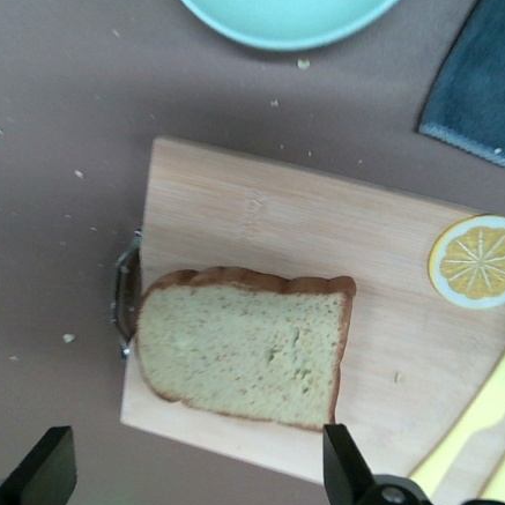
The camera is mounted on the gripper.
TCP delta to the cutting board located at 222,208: right: 0.3 inches, then up: 3.3 inches, then forward: 5.0 inches
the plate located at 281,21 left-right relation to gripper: right
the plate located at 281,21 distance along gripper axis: 2.7 inches
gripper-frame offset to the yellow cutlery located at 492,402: right: 7.4 inches, then down: 1.7 inches, then forward: 4.9 inches
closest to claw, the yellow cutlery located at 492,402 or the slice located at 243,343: the slice
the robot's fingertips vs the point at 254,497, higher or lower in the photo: higher
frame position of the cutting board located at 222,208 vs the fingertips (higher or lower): higher
